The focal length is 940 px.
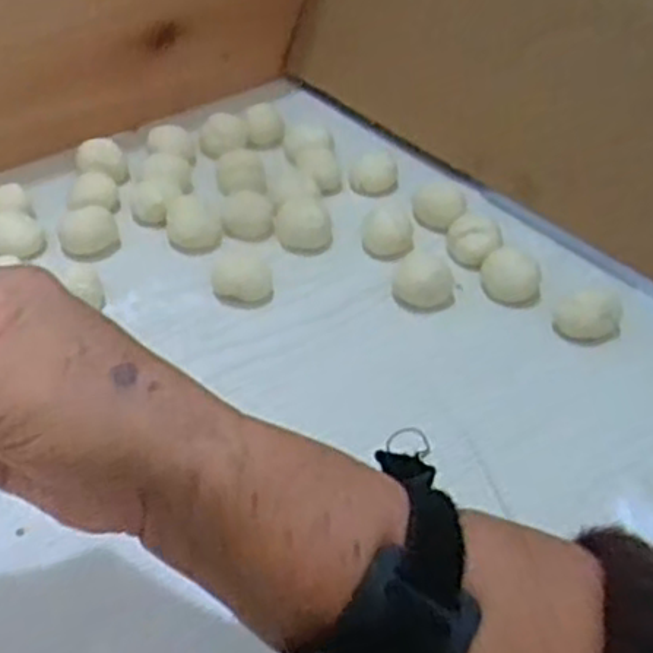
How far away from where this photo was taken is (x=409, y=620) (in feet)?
0.92

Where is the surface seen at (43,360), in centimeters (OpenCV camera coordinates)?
(-8.3, 1.0, 27.2)

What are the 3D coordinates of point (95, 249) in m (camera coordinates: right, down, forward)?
(-0.130, -0.044, 0.525)

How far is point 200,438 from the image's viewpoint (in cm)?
28.0

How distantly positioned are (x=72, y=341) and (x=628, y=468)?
28.6cm

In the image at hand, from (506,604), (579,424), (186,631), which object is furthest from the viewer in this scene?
(579,424)

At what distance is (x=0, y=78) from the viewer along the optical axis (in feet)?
1.82

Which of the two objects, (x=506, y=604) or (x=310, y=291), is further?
(x=310, y=291)

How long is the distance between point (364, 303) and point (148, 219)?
137 millimetres

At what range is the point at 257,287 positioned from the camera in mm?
510

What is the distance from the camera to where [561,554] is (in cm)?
31.3

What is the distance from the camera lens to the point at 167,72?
616 mm

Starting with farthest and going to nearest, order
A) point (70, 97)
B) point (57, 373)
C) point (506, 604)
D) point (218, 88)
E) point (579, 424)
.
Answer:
point (218, 88) > point (70, 97) > point (579, 424) > point (506, 604) > point (57, 373)

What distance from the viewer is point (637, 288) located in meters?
0.54

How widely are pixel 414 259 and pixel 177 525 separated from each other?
0.27 m

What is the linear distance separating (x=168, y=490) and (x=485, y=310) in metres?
0.28

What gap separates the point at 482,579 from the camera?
30.4 centimetres

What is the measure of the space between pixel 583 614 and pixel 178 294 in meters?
0.29

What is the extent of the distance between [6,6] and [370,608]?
414 mm

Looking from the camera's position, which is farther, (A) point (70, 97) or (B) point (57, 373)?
(A) point (70, 97)

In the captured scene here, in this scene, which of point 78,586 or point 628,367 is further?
point 628,367

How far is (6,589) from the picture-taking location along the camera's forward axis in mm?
380

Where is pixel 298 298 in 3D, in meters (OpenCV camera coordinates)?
(-0.015, -0.015, 0.518)
